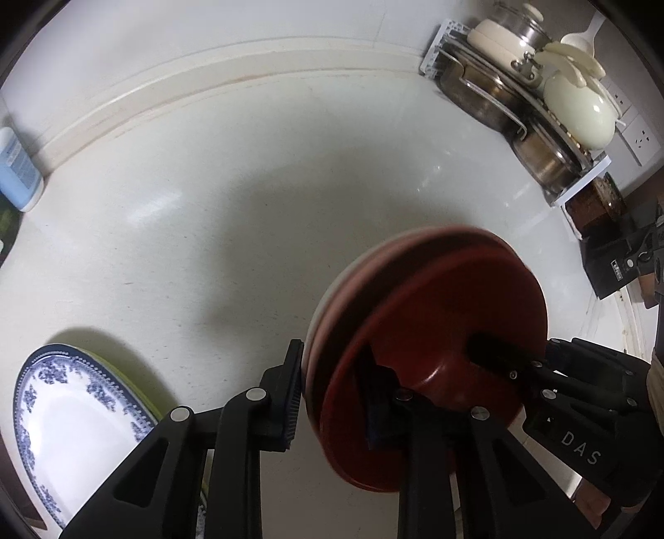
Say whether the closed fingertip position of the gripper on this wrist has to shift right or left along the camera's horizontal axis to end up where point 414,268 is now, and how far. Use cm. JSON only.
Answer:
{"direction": "right", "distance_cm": 2.7}

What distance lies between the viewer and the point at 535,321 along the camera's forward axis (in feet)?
0.325

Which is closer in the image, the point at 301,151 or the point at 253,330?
the point at 253,330

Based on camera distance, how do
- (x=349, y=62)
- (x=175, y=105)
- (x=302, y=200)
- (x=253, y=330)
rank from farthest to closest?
(x=349, y=62), (x=175, y=105), (x=302, y=200), (x=253, y=330)

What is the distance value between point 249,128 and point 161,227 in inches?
5.31

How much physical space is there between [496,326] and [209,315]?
0.568 feet

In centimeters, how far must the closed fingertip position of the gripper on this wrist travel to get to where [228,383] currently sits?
6.9

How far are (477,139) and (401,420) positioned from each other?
42.0 cm

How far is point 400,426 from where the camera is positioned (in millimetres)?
65

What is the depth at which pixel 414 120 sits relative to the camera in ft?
0.926

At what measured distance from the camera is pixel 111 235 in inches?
6.04

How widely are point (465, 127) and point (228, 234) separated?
1.296 feet

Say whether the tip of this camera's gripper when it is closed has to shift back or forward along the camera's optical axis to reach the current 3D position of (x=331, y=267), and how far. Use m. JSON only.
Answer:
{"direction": "forward", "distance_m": 0.050}

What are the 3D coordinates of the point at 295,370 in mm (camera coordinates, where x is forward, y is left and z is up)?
(91, 13, -33)

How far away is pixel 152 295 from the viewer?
0.484 ft

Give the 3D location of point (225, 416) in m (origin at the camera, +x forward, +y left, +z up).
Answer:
(0.064, 0.031, -0.040)

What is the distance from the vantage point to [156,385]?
12.8cm

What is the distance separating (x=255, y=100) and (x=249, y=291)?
23.7 centimetres

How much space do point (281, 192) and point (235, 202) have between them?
3.8 cm

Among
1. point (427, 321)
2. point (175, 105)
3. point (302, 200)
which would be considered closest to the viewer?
point (427, 321)

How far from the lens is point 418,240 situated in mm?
81

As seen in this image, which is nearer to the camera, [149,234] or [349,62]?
[149,234]

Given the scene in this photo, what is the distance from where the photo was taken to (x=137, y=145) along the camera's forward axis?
18.8 cm

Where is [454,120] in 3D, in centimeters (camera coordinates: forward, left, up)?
(31.7, -20.4, 26.3)

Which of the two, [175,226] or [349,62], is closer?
[175,226]

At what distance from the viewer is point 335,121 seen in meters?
0.245

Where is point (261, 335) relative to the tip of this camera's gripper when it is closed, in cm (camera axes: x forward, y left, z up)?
(2.5, 4.3, 0.1)
